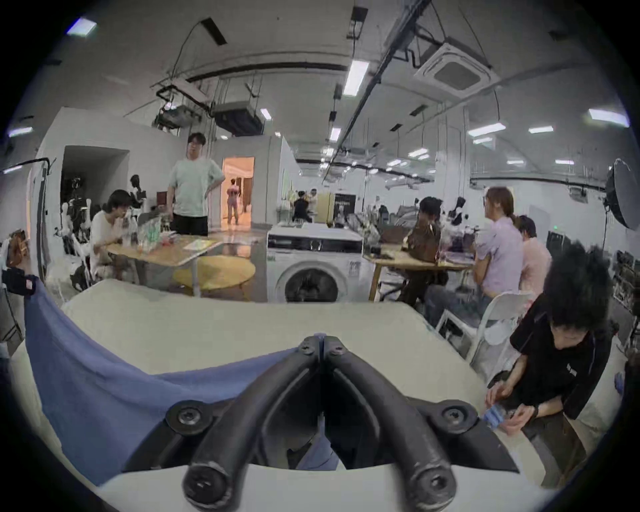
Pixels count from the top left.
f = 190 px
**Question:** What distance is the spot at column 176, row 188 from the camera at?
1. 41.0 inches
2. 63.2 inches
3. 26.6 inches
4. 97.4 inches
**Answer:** 2

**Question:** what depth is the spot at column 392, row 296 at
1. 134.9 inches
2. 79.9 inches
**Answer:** 2

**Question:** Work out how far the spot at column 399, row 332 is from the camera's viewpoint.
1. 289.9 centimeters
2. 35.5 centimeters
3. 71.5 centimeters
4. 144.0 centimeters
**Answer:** 3

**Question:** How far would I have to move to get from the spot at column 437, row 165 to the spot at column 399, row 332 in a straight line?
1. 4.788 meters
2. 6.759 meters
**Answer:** 2

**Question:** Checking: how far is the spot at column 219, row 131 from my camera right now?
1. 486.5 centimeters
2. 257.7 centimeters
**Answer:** 1

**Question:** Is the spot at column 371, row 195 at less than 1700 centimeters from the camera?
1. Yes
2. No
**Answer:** 1

